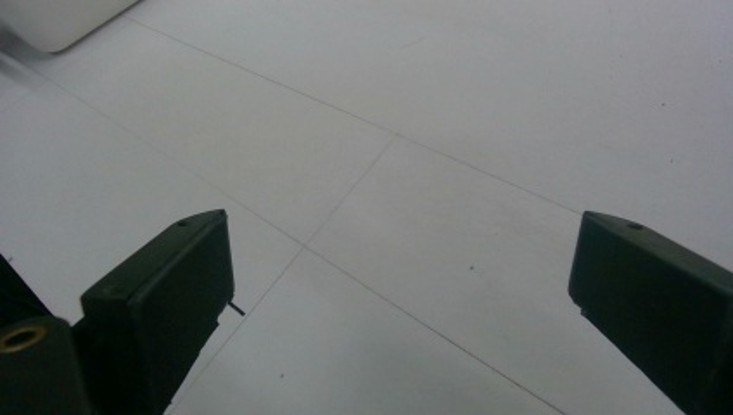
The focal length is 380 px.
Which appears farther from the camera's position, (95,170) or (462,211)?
(95,170)

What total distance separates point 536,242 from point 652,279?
0.416ft

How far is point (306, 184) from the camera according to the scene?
0.763 feet

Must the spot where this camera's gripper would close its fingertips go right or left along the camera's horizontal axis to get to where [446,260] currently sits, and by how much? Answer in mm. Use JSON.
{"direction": "right", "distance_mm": 33}

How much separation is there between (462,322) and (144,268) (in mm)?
147

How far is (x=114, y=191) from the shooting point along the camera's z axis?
252mm

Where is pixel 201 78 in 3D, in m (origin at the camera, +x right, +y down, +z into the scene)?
(-0.132, -0.103, 0.300)

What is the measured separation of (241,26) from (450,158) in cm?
23.1

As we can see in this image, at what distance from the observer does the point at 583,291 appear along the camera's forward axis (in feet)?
0.291

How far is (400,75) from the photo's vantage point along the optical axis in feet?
0.890

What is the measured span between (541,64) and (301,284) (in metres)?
0.216

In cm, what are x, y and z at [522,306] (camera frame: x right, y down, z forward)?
(7.5, 4.7, 17.8)

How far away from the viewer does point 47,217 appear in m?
0.248

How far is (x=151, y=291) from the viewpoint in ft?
0.203

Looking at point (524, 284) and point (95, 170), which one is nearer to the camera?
point (524, 284)

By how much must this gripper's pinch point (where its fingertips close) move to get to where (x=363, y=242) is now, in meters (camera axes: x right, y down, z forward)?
(-0.010, 0.013, 0.094)

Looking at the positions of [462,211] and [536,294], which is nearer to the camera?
[536,294]

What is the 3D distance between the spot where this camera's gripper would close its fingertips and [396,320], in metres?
0.086

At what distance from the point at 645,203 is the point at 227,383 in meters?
0.230

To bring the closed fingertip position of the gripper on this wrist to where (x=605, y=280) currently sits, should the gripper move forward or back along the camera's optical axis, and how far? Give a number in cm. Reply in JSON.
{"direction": "back", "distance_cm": 3.0}

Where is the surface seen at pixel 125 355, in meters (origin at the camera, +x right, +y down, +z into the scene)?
(-0.039, 0.024, 0.060)

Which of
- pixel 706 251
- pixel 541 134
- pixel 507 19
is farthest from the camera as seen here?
pixel 507 19

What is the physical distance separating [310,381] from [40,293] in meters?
0.173

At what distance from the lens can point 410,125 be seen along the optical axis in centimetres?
24.6

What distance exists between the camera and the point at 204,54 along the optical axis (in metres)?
0.316

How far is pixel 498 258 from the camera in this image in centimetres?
19.1

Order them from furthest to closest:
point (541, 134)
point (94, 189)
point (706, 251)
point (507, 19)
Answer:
1. point (507, 19)
2. point (94, 189)
3. point (541, 134)
4. point (706, 251)
